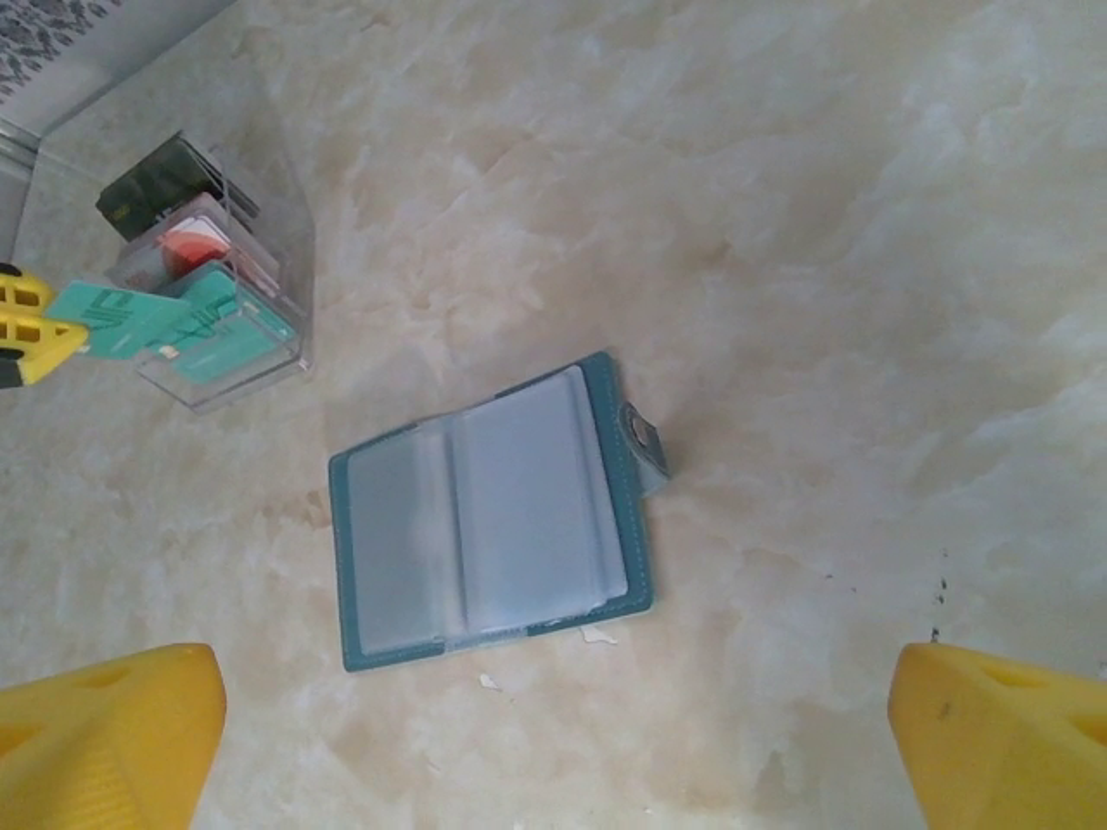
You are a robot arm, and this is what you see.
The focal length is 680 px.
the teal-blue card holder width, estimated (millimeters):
100
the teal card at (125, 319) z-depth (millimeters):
358
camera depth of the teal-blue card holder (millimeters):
281
